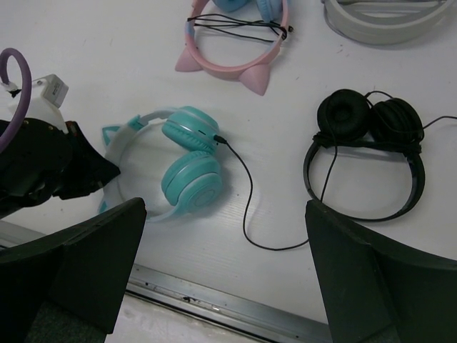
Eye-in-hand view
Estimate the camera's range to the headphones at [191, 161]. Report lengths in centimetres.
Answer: The headphones at [191, 161] appears at a camera distance of 36.4 cm.
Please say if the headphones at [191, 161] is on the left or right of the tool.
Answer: Measured against the claw, the headphones at [191, 161] lies left.
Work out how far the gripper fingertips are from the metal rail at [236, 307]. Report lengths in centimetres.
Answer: The metal rail at [236, 307] lies roughly 28.4 cm from the fingertips.
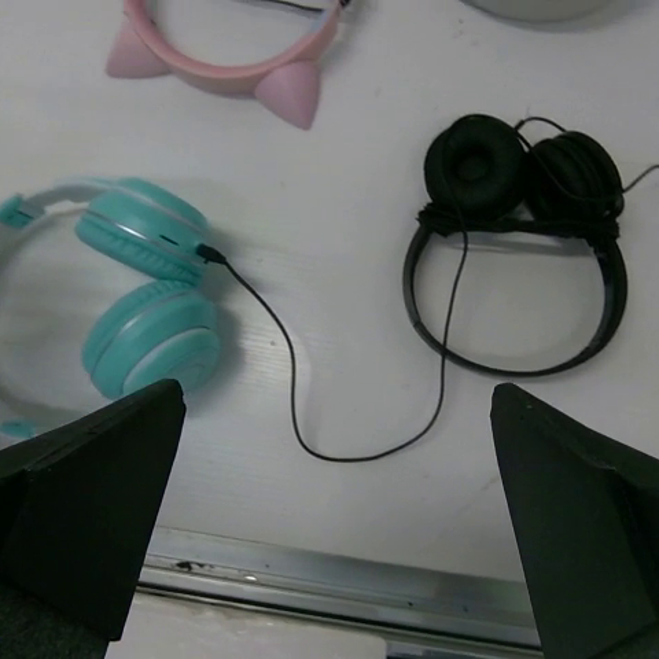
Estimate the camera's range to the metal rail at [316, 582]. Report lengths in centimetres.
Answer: The metal rail at [316, 582] appears at a camera distance of 36.0 cm.
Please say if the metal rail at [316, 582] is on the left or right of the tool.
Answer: Measured against the claw, the metal rail at [316, 582] lies left.
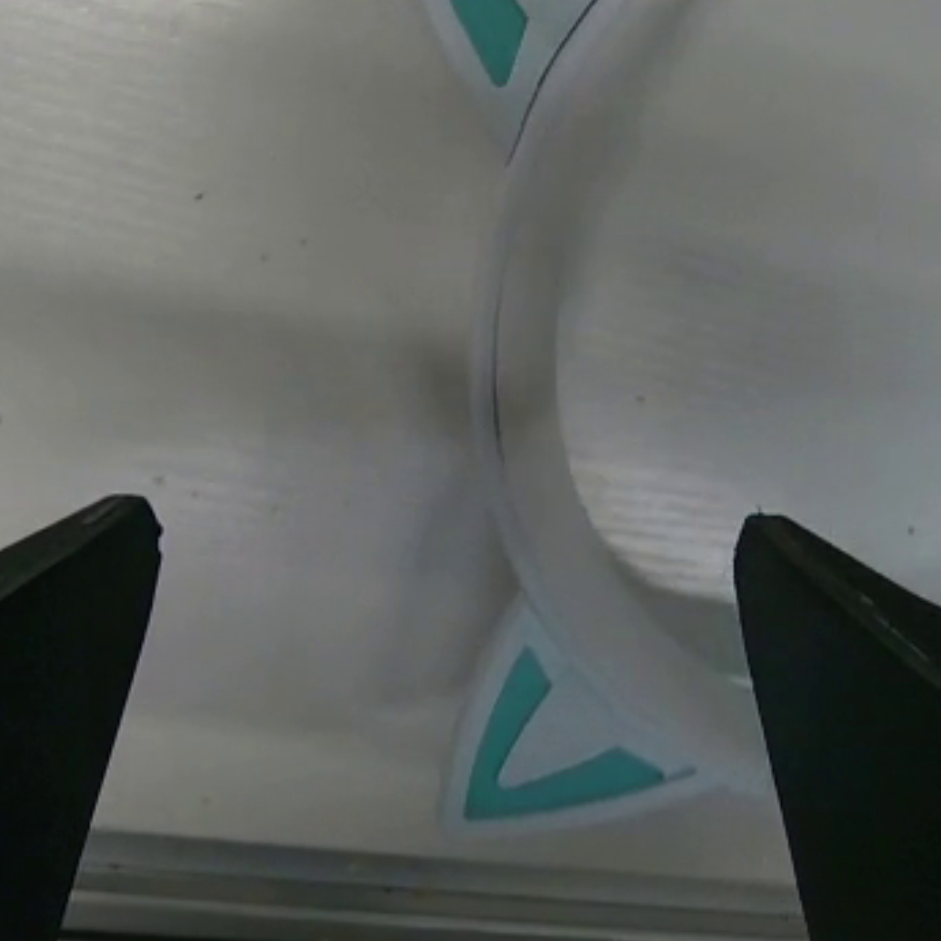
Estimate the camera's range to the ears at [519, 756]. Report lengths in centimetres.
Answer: The ears at [519, 756] appears at a camera distance of 19.2 cm.
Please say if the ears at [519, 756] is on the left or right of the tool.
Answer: Measured against the claw, the ears at [519, 756] lies right.
